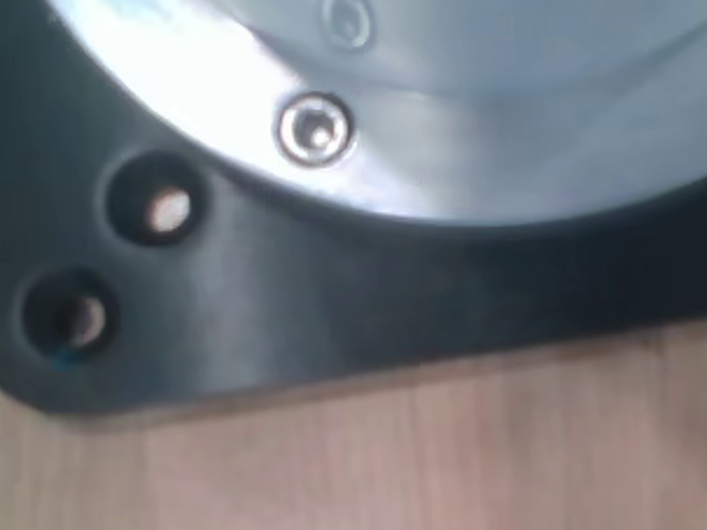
The point at x=591, y=512 is how far from the camera? Roughly is fine.

~17cm

Which would the camera see as farther away: the point at x=423, y=332 or the point at x=339, y=19?

the point at x=423, y=332

Give the depth of the point at x=449, y=321 relative to the camera. Roughly is fine.

~17cm

What's the distance to the point at x=138, y=489 from the camera position? Roughly is fine.

~18cm

What's the range from the camera to the point at x=145, y=393? Roughly is fine.

~17cm

how far is it the point at x=591, y=512 to the point at x=449, y=321
Roughly is fine.

~3cm

For this image, determine the depth of the point at x=313, y=127. Roughly is fine.

~16cm

